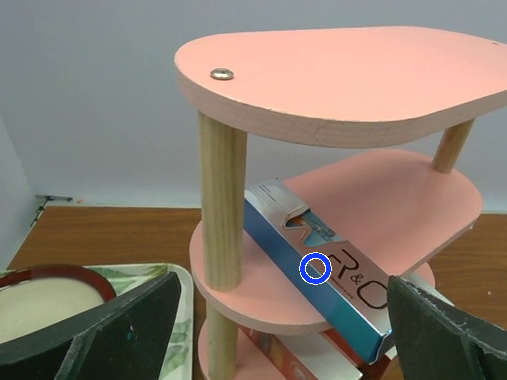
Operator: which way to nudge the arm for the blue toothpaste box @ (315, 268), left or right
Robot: right
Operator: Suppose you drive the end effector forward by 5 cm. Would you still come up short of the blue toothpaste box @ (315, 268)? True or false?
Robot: true
